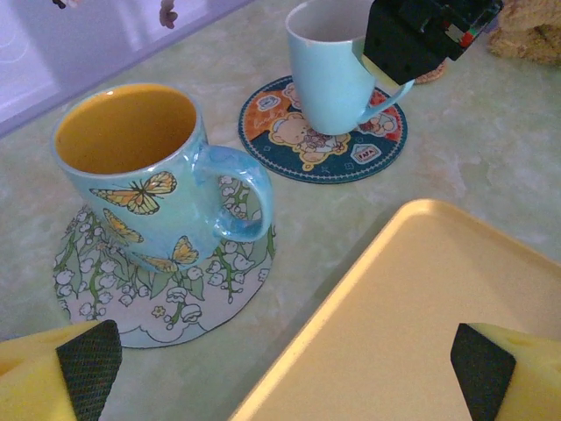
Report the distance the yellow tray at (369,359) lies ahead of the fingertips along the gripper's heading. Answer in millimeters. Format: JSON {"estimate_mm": 83}
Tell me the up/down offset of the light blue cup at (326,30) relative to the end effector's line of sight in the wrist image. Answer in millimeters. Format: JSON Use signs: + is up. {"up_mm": 63}
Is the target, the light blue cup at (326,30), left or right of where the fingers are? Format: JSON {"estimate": "right"}
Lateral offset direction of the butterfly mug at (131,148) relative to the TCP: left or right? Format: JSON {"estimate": "left"}
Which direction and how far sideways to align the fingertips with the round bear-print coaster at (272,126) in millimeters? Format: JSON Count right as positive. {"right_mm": -16}
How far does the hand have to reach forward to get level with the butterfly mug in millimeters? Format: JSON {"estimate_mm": 168}
